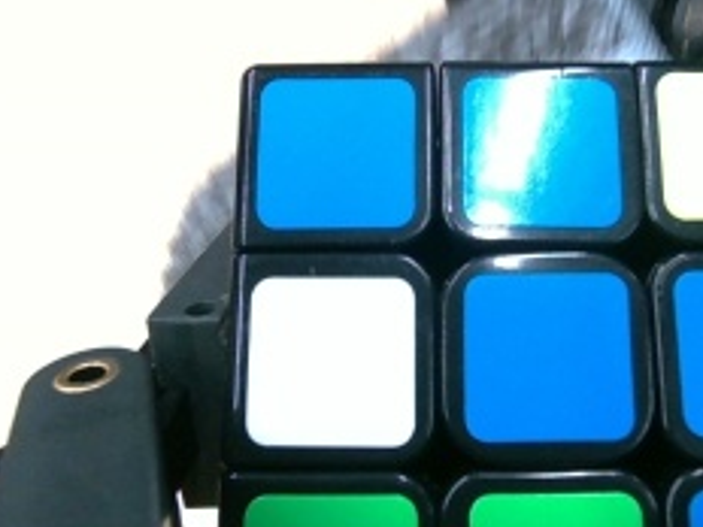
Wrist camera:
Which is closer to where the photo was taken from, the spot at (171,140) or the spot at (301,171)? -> spot at (301,171)
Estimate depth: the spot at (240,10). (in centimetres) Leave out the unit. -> 35.2
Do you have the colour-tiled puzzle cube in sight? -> Yes
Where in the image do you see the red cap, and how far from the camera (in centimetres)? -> Not found
